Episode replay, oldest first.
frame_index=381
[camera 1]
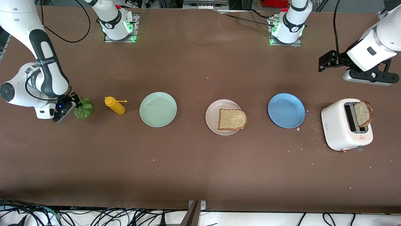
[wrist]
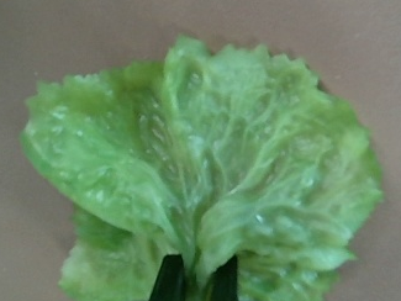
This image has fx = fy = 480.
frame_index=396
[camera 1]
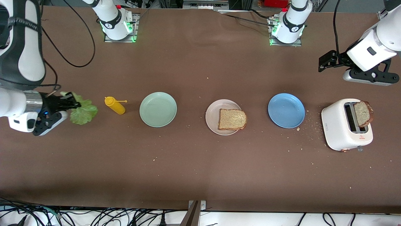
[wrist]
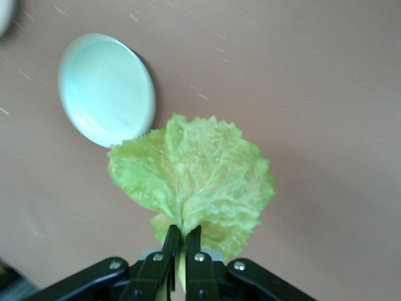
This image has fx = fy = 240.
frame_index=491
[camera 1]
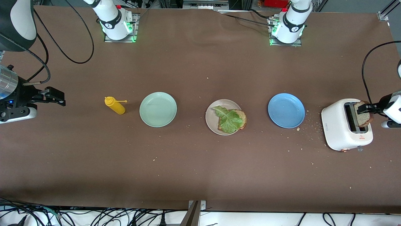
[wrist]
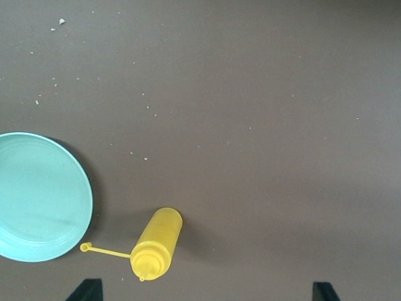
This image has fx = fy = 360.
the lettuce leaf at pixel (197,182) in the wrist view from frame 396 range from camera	15.6 centimetres.
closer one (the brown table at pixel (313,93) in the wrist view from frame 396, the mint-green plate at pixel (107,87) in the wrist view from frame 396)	The brown table.
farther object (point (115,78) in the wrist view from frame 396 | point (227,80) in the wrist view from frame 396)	Point (115,78) in the wrist view from frame 396.
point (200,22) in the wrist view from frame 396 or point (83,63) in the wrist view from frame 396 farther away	Point (83,63) in the wrist view from frame 396.
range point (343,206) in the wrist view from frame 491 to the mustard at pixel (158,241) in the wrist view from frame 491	28.9 centimetres.
